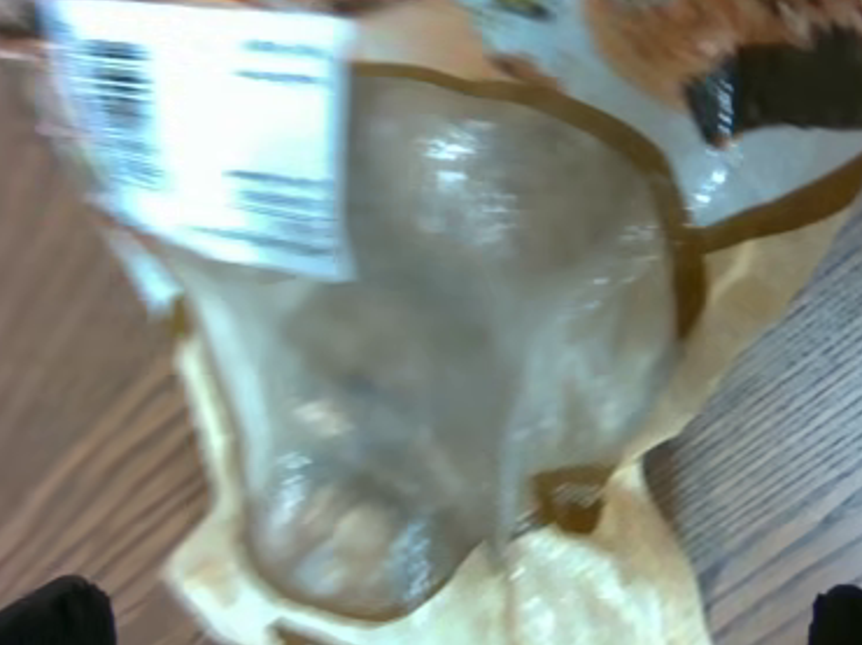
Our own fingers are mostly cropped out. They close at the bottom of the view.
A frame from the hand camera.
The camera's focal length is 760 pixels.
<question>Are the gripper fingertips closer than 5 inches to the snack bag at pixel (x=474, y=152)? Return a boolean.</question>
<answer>true</answer>
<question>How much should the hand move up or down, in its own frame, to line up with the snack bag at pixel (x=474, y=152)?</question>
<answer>up: 2.0 inches</answer>
